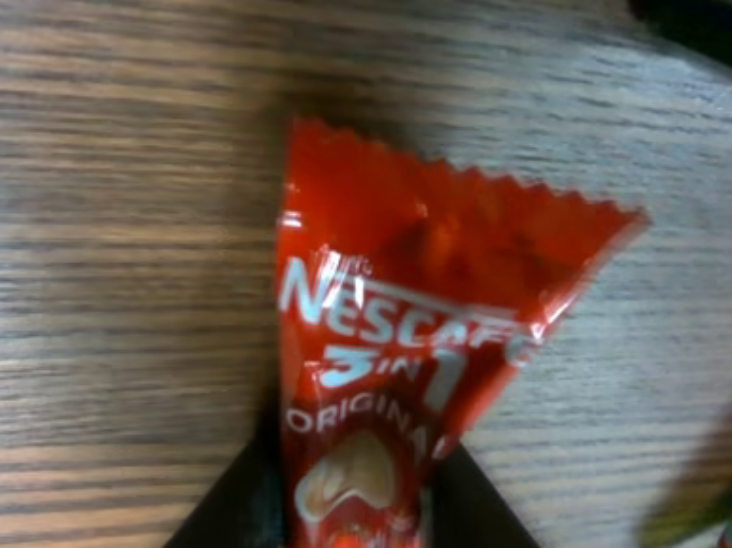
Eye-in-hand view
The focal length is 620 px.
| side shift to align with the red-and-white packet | Right: 0.4 inches. |
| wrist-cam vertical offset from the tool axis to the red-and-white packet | Up: 1.7 inches. |
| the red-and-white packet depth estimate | 2.5 inches. |
